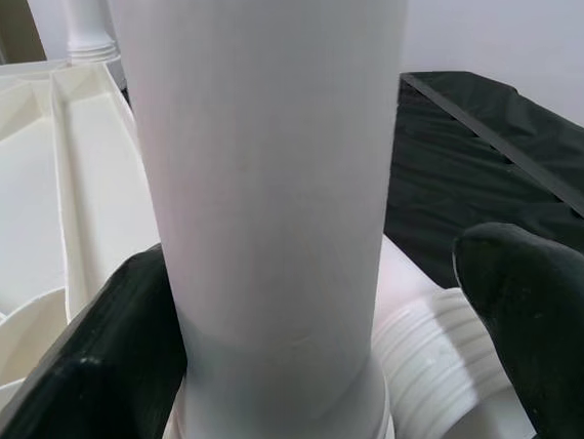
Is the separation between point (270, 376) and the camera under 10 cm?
yep

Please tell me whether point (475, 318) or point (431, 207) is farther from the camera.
point (431, 207)

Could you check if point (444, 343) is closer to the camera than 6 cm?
nope

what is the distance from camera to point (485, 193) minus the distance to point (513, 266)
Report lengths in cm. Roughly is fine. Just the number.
27

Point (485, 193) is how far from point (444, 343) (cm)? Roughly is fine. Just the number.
28

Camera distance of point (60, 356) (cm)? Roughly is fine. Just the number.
6

